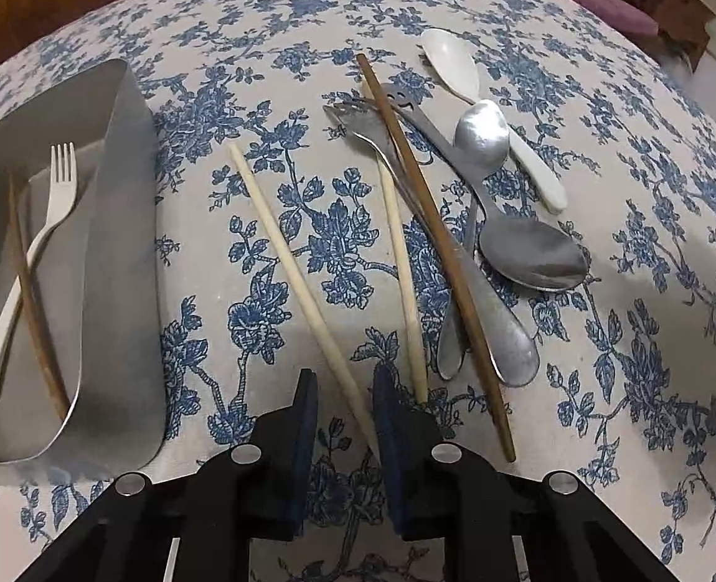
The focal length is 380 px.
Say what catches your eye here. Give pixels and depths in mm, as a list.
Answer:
- metal fork (369, 131): 175 mm
- white fork (36, 249): 150 mm
- metal tray (123, 236): 123 mm
- pale chopstick (294, 274): 150 mm
- white spoon (451, 61): 209 mm
- brown chopstick (29, 300): 134 mm

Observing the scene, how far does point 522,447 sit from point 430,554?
0.049 m

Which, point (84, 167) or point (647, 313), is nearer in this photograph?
point (647, 313)

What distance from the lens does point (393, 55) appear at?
0.233 meters

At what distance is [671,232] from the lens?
16.4cm

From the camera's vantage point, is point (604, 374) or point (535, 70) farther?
point (535, 70)

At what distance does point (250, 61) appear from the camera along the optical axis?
0.762ft

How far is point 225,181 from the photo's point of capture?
6.93 inches

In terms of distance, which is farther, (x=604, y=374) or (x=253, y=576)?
(x=604, y=374)

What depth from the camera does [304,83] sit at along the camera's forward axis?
8.47 inches

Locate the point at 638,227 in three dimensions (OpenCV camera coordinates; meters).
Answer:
(0.152, -0.033, 0.164)

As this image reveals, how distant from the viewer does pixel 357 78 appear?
217 mm

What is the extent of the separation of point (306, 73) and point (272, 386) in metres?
0.198

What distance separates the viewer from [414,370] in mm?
132

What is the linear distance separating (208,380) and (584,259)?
0.510ft

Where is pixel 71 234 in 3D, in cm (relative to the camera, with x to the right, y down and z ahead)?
(-15.2, -2.9, 16.0)

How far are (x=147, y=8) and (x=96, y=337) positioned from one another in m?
0.484

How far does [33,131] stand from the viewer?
162mm
